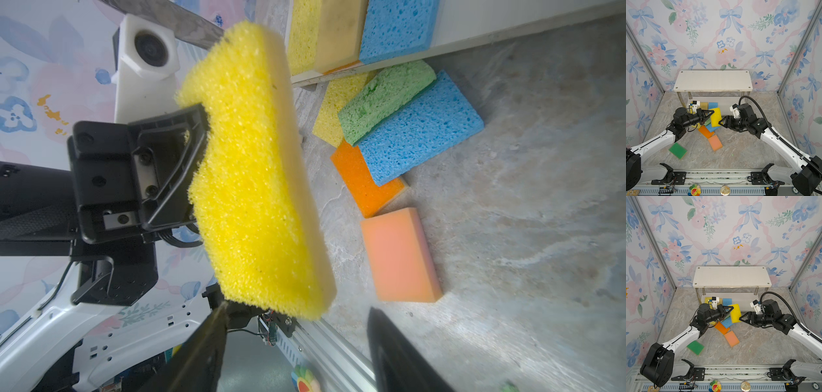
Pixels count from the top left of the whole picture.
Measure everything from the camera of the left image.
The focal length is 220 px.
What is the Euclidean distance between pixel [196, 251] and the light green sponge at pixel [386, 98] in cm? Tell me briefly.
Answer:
Roughly 69 cm.
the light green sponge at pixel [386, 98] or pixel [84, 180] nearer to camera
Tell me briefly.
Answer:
Pixel [84, 180] is nearer the lens.
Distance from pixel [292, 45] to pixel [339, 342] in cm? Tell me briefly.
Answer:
Approximately 47 cm.
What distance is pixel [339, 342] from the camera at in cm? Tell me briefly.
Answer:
The depth is 37 cm.
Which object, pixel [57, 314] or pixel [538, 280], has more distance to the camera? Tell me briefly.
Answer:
Pixel [57, 314] is the farther one.
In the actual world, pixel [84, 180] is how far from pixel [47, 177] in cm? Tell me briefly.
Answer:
About 7 cm.
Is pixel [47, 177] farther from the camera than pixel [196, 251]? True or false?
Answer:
False.
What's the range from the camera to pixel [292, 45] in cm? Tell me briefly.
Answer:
36 cm, roughly.
